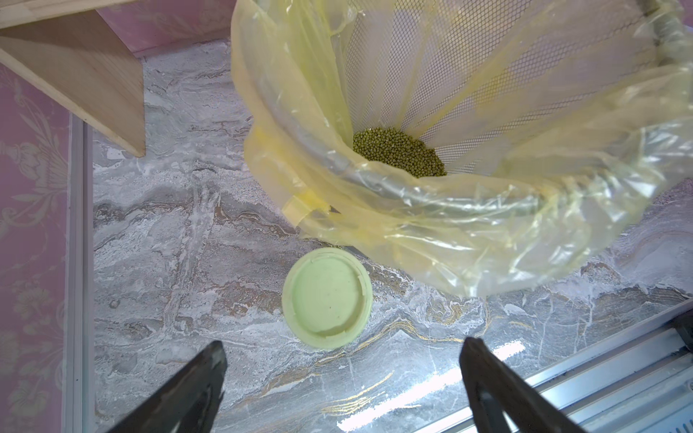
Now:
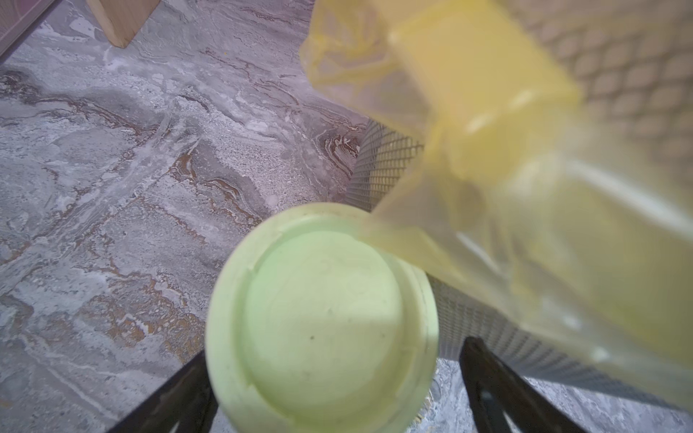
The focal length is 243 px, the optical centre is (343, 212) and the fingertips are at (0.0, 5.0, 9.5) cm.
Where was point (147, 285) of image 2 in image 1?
[236, 286]
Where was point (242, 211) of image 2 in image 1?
[265, 225]
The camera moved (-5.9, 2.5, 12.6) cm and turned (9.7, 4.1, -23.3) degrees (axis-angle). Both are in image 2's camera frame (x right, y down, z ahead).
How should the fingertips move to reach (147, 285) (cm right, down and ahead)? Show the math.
Match in image 1: (236, 286)
Lens distortion: small, but non-square pixels can throw off triangulation
Estimated depth ~ 19.2 cm
Right of the camera ~ -15.5 cm
Down from the camera ~ 5.4 cm
Offset = (right, down, depth) - fingertips = (-15.5, 5.4, 19.2) - (0.0, 5.0, 9.5) = (-15.5, 0.4, 9.7) cm
Between the fingers? no
